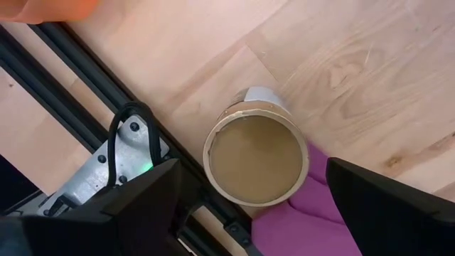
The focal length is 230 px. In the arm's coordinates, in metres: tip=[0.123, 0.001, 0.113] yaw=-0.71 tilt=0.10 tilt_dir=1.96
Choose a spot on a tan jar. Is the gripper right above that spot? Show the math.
Tan jar: at (257, 158)
Where the gripper would land: (250, 153)
Gap right in the image ~ 0.003 m
Gap up in the image ~ -0.002 m
Image right, in the arm's axes = (cos(yaw), sin(yaw)) = (cos(-0.71), sin(-0.71)) = (0.758, -0.652)
Image up, in the arm's axes = (-sin(yaw), cos(yaw)) = (0.652, 0.758)
Move = gap right * image right + gap up * image up = 0.003 * (0.758, -0.652) + (-0.002) * (0.652, 0.758) = (0.001, -0.003) m
New position = tip + move = (0.123, 0.001) + (0.001, -0.003) = (0.124, -0.002) m
Length of the move = sqrt(0.001**2 + (-0.003)**2) = 0.003 m
Lined up (within 0.02 m)? 0.003 < 0.02, so yes
